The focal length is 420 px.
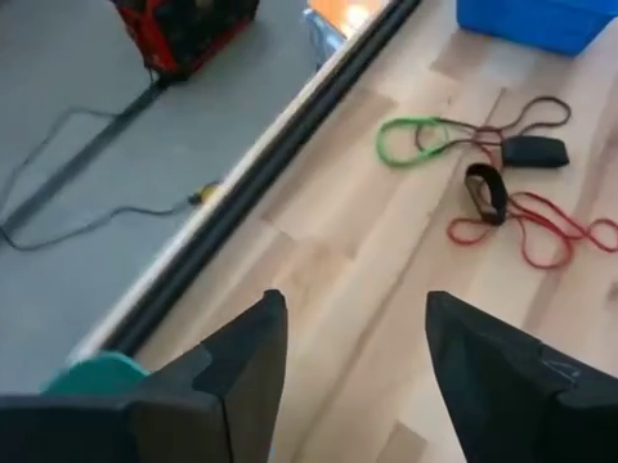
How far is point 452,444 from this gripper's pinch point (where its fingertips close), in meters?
0.215

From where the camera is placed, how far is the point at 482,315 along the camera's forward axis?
0.088 m

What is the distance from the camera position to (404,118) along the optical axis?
0.389m

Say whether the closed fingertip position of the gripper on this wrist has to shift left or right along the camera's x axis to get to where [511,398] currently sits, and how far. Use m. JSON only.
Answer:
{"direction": "right", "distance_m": 0.020}

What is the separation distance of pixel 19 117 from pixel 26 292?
2.522ft

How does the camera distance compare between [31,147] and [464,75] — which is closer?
[464,75]

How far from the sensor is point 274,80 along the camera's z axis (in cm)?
157.9

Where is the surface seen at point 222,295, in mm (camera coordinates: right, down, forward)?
(-69, 50, 331)

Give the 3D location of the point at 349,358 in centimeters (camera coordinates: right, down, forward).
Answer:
(2.9, 9.1, 29.9)

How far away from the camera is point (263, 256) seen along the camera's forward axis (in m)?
0.342

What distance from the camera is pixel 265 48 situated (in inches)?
65.62

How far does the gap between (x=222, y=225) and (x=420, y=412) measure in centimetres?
20.5

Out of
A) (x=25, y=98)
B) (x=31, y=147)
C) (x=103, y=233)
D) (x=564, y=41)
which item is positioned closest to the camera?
(x=564, y=41)

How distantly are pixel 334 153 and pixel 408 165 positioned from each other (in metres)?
0.068

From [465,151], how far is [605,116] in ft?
0.444

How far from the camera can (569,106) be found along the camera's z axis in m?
0.380

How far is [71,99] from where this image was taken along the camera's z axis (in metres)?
1.662

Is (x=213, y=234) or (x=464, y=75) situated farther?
(x=464, y=75)

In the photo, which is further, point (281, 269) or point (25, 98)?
point (25, 98)

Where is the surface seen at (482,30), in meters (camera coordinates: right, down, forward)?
(0.179, -0.209, 0.426)

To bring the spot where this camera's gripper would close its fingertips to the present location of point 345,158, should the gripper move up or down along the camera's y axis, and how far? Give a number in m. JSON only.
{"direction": "up", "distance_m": 0.086}

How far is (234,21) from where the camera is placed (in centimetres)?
165.5

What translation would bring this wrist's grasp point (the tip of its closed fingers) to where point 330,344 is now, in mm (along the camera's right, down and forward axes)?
(3, 63, 196)

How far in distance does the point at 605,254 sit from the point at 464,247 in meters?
0.107

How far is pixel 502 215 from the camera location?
0.322 metres

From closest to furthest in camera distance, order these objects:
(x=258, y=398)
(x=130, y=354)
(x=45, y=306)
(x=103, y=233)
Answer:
(x=258, y=398), (x=130, y=354), (x=45, y=306), (x=103, y=233)

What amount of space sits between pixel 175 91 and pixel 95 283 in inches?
30.80
